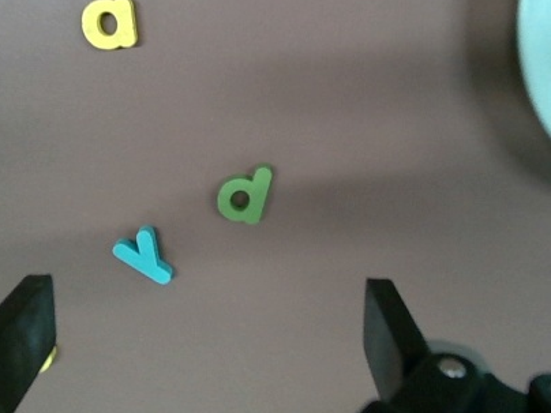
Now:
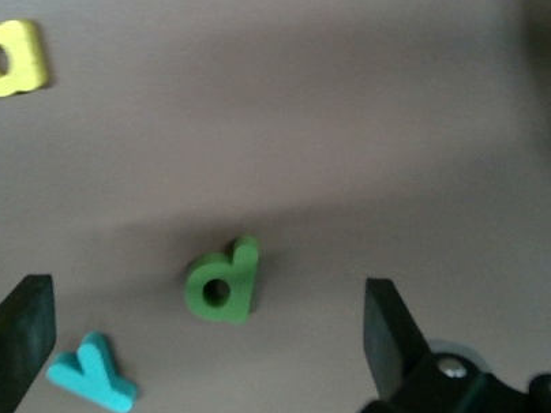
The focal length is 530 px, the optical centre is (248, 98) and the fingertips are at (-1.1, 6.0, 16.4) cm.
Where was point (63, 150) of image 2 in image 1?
[143, 91]
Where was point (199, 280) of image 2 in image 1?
[229, 189]
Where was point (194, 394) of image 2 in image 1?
[214, 276]
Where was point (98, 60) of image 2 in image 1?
[175, 31]
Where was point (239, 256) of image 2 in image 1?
[258, 176]
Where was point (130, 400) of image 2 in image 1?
[169, 275]
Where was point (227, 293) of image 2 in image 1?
[247, 201]
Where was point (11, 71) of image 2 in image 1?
[116, 32]
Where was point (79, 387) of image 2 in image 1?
[135, 262]
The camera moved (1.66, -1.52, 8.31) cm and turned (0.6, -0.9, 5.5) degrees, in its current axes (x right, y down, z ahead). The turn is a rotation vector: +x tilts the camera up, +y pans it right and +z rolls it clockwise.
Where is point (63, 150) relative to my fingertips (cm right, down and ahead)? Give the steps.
In image 1: (143, 91)
Lens distortion: small
Without the rotation = (143, 91) rotated by (-0.6, 0.9, -5.5) degrees = (152, 106)
Shift in x = 152 - 63 = 89 px
Pixels from centre = 152 - 248 = -96 px
Depth = (focal length * move right - pixels from centre * move ahead) / shift = (530 * 1.66 - (-96) * 8.31) / 89 = (879.8 - (-797.76)) / 89 = 1677.56 / 89 = 18.8 cm
Right of the camera = (x - centre x) * depth / focal length = (63 - 248) * 18.8 / 530 = -6.6 cm
Down from the camera = (y - centre y) * depth / focal length = (150 - 98) * 18.8 / 530 = 1.8 cm
From the fingertips = (right, down, depth) - fingertips = (-6.6, 1.8, 18.8) - (-1.1, 6.0, 16.4) = (-5.5, -4.2, 2.4) cm
If I closed now, would that point be between the fingertips? no
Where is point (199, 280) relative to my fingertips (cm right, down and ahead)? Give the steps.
In image 1: (229, 189)
Lens distortion: small
Without the rotation = (229, 189) rotated by (-0.6, 0.9, -5.5) degrees = (246, 196)
Shift in y = 196 - 280 = -84 px
Pixels from centre = 196 - 98 = 98 px
Depth = (focal length * move down - pixels from centre * move ahead) / shift = (530 * (-1.52) - 98 * 8.31) / (-84) = (-805.6 - 814.38) / (-84) = -1619.98 / (-84) = 19.3 cm
Right of the camera = (x - centre x) * depth / focal length = (199 - 248) * 19.3 / 530 = -1.8 cm
Down from the camera = (y - centre y) * depth / focal length = (280 - 98) * 19.3 / 530 = 6.6 cm
From the fingertips = (right, down, depth) - fingertips = (-1.8, 6.6, 19.3) - (-1.1, 6.0, 16.4) = (-0.7, 0.6, 2.9) cm
If I closed now, would that point be between the fingertips? no
